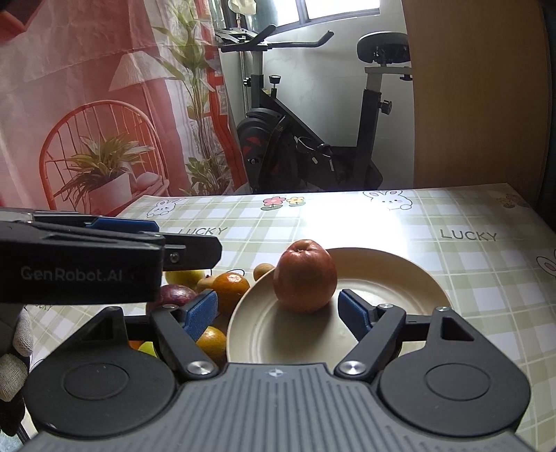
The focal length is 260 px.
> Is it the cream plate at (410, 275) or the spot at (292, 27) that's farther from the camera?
The spot at (292, 27).
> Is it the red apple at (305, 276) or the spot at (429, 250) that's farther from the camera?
The spot at (429, 250).
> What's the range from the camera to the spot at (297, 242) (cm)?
About 24.2 centimetres.
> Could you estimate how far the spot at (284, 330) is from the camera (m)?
About 0.225 metres.
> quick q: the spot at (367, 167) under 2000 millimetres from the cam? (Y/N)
Y.
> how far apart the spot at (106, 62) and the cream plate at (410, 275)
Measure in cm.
About 90.6 centimetres.
